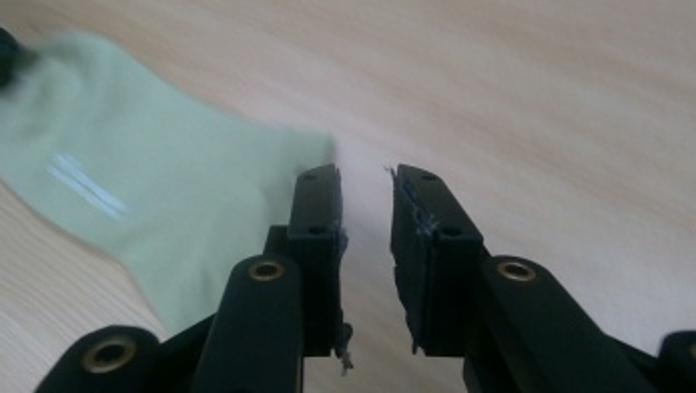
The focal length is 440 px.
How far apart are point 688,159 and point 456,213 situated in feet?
0.487

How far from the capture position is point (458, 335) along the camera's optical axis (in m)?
0.078

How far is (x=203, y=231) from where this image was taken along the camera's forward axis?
0.161 m

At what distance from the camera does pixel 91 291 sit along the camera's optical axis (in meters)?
0.153

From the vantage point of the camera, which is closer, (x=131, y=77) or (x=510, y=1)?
(x=131, y=77)

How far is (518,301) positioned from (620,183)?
13.4 cm

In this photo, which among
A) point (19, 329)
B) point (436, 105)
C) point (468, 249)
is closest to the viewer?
point (468, 249)

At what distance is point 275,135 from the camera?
0.185 m

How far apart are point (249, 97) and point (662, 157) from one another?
172mm

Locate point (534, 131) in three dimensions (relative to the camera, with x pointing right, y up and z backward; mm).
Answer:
(77, 27, -184)

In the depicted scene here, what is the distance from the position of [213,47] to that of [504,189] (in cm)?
15.2

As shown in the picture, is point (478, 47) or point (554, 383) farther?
point (478, 47)

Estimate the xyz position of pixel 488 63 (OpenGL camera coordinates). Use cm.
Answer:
(6.4, 6.2, -20.3)

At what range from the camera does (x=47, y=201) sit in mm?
170

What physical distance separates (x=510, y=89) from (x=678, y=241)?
8.5 cm

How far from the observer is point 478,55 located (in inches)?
8.09

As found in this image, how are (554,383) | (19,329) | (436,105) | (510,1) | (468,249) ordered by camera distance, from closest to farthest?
(554,383)
(468,249)
(19,329)
(436,105)
(510,1)

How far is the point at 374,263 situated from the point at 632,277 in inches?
3.45

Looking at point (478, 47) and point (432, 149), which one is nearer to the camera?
point (432, 149)

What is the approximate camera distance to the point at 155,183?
17.2 cm

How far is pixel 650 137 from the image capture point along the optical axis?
0.181 meters

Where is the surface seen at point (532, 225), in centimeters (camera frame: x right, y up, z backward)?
(6.7, -1.0, -16.4)

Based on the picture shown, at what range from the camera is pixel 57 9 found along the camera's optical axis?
0.759ft
